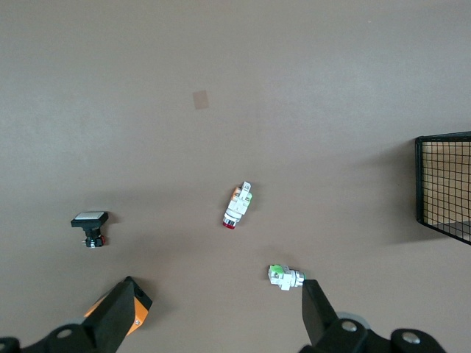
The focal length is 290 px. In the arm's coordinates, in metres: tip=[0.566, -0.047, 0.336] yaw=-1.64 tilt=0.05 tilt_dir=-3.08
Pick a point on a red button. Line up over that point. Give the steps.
Red button: at (237, 207)
Where the gripper would land: (230, 187)
Error right in the picture ≈ 0.011 m
Error up in the picture ≈ -0.026 m
Picture right, in the arm's axes = (cos(yaw), sin(yaw)) = (cos(-1.64), sin(-1.64)) = (-0.069, -0.998)
Picture up, in the arm's axes = (-sin(yaw), cos(yaw)) = (0.998, -0.069)
Move = error right × picture right + error up × picture up = 0.011 × (-0.069, -0.998) + (-0.026) × (0.998, -0.069) = (-0.027, -0.009) m
Target = tip + move = (0.566, -0.047) + (-0.027, -0.009) = (0.539, -0.056) m
Length of the move = √((-0.027)² + (-0.009)²) = 0.028 m
Lined up before the move (within 0.02 m)? 0.028 ≥ 0.02, so no
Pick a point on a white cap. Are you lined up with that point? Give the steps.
White cap: at (90, 224)
Where the gripper would land: (230, 187)
Error right in the picture ≈ -0.234 m
Error up in the picture ≈ -0.051 m
Picture right, in the arm's axes = (cos(yaw), sin(yaw)) = (cos(-1.64), sin(-1.64)) = (-0.069, -0.998)
Picture up, in the arm's axes = (-sin(yaw), cos(yaw)) = (0.998, -0.069)
Move = error right × picture right + error up × picture up = -0.234 × (-0.069, -0.998) + (-0.051) × (0.998, -0.069) = (-0.035, 0.237) m
Target = tip + move = (0.566, -0.047) + (-0.035, 0.237) = (0.531, 0.190) m
Length of the move = √((-0.035)² + 0.237²) = 0.240 m
Lined up (within 0.02 m)? 0.240 ≥ 0.02, so no
